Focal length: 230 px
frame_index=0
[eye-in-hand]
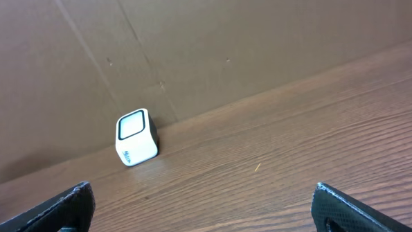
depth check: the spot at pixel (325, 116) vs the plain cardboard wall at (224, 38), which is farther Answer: The plain cardboard wall at (224, 38) is the farther one.
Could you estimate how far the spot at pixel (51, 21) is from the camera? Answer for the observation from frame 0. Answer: That's 55.9 cm.
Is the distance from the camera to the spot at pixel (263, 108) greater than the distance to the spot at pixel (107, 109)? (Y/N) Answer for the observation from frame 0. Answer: N
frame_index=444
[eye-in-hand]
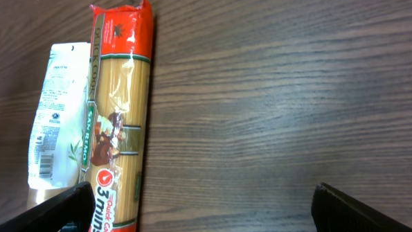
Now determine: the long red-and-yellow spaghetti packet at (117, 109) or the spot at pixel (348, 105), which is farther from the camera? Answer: I think the long red-and-yellow spaghetti packet at (117, 109).
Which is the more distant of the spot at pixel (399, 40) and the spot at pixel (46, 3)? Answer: the spot at pixel (46, 3)
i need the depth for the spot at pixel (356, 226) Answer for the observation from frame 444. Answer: 7.0 cm.
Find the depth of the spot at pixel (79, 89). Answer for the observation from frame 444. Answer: That's 28.2 cm.
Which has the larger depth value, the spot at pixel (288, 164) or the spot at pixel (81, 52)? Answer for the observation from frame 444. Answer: That would be the spot at pixel (81, 52).
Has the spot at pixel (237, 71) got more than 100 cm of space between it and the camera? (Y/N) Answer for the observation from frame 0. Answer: N
